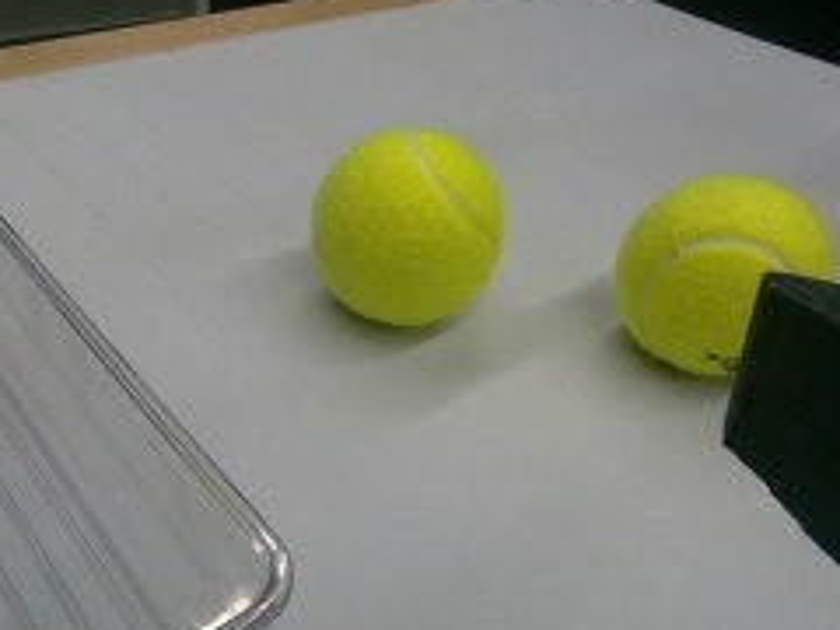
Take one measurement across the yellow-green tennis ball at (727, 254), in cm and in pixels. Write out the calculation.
Physical size ≈ 6.4 cm
Endpoints: (639, 337), (792, 194)
Apparent size = √((792 - 639)² + (337 - 194)²) = 209 px
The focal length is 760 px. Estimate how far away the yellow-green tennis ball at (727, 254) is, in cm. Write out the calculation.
Distance from the camera = focal length × physical size / apparent size = 760 × 6.4 / 209 = 23.3 cm
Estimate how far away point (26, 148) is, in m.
0.35
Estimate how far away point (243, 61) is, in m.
0.46
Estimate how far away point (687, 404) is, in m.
0.26
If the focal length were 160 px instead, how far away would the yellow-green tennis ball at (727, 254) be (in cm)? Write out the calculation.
Distance from the camera = focal length × physical size / apparent size = 160 × 6.4 / 209 = 4.9 cm
